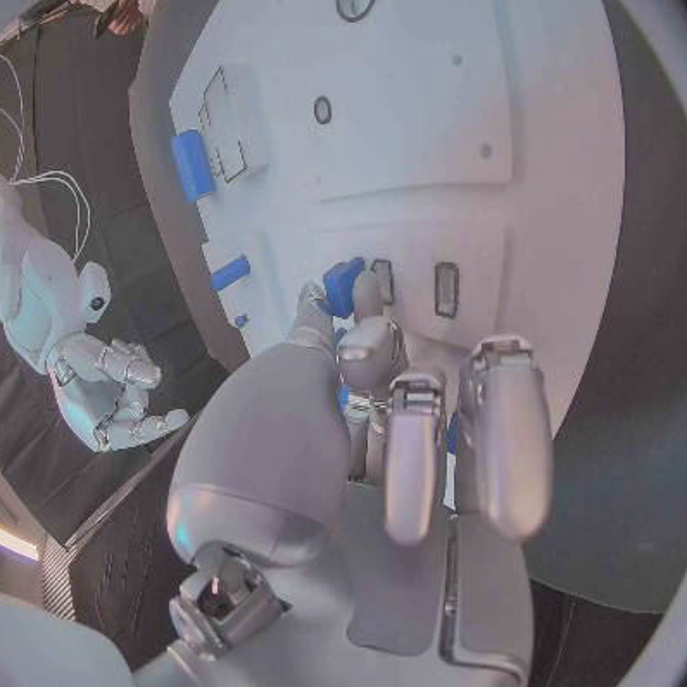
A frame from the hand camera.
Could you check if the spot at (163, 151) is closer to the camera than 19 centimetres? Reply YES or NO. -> NO
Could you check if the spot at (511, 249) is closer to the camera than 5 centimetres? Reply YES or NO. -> NO
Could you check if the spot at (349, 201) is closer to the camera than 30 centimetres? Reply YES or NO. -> YES
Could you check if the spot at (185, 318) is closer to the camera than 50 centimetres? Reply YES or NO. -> NO
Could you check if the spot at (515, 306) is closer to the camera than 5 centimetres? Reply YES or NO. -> NO
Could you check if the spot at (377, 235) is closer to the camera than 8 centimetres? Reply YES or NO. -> NO
